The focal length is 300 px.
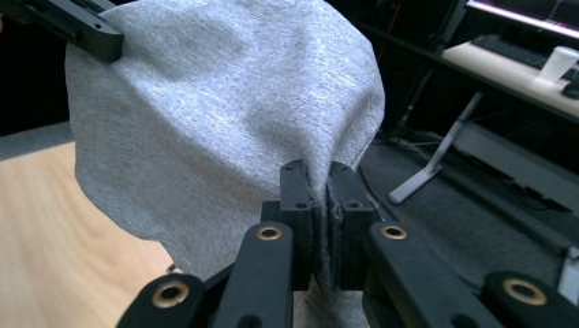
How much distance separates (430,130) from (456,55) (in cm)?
103.6

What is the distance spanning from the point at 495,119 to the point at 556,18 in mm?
511

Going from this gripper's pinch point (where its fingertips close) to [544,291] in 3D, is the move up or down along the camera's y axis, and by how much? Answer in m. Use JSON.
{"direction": "down", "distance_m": 0.016}

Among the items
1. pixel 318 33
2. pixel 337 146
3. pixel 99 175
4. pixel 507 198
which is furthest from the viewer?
pixel 507 198

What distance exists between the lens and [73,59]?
0.181 metres

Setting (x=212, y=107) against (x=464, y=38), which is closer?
(x=212, y=107)

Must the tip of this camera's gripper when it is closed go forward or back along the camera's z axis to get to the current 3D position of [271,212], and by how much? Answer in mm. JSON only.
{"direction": "back", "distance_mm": 24}

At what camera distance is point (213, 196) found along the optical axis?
161 mm

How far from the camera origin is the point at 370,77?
142 millimetres

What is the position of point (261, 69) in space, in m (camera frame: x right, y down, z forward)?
(-0.015, -0.052, 0.162)

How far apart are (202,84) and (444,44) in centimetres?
155.3

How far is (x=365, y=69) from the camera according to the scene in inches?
5.63

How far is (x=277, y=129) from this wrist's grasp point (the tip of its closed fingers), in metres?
0.029

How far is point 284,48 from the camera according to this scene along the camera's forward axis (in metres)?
0.161

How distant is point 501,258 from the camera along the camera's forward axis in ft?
4.466

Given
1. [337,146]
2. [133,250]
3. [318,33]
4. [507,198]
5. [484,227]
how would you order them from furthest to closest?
[507,198], [484,227], [133,250], [318,33], [337,146]

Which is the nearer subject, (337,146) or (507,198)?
(337,146)

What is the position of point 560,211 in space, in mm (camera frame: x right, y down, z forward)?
(1568, 274, 1702)

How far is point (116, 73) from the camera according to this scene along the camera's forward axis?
0.573ft

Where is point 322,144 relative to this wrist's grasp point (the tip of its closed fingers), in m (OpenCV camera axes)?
(0.003, -0.013, -0.008)

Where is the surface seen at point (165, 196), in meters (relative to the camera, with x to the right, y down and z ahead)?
(-0.075, 0.020, 0.182)

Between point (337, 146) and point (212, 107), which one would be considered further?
point (212, 107)

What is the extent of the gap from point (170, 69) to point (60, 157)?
443 mm

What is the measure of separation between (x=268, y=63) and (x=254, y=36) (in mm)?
22

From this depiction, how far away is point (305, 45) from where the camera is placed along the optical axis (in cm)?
15.0

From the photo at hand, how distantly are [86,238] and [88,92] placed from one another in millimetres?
292

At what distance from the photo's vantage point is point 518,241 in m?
1.464
